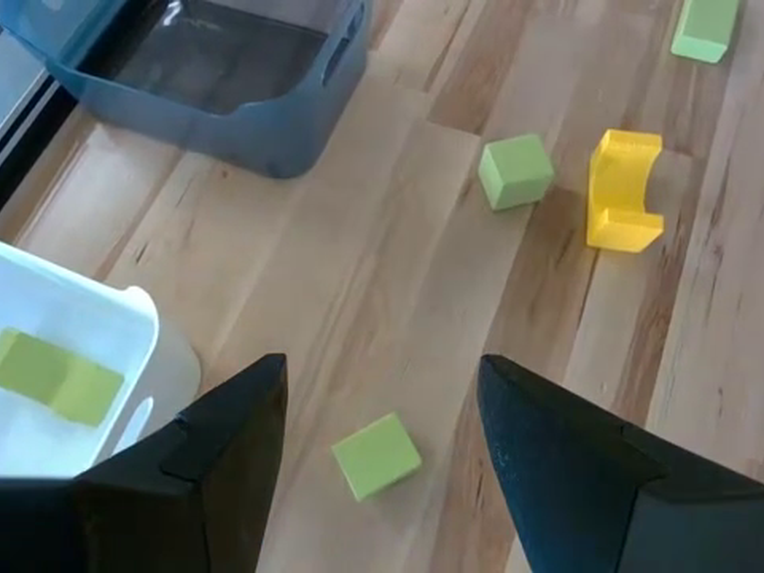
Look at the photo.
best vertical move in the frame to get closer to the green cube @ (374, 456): down
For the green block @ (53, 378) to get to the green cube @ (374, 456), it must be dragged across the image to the right.
